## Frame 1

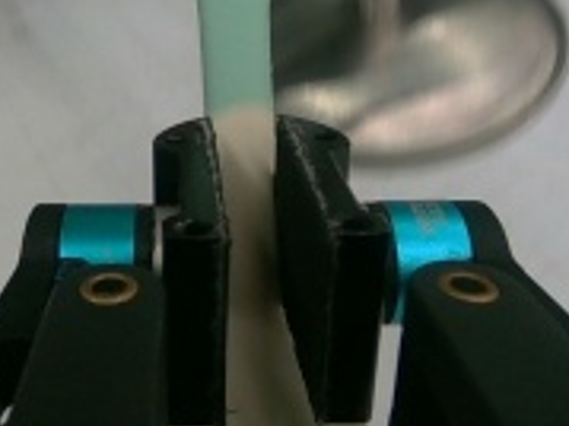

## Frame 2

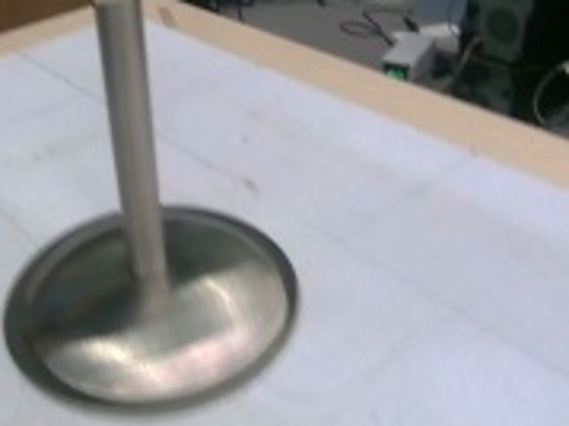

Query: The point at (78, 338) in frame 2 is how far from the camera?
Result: Approximately 31.5 cm.
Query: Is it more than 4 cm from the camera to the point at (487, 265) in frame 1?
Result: yep
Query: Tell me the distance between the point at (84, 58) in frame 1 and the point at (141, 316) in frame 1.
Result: Looks like 31.3 cm.
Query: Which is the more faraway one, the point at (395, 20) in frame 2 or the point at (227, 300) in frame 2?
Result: It would be the point at (395, 20) in frame 2.
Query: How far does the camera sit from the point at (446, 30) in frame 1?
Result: It's about 31.4 cm away.
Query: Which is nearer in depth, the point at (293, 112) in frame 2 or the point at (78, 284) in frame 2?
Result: The point at (78, 284) in frame 2 is closest.
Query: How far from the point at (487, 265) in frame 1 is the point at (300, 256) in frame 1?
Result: Around 2.2 cm, point to point.
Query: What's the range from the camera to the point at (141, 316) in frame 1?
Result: It's about 6.3 cm away.
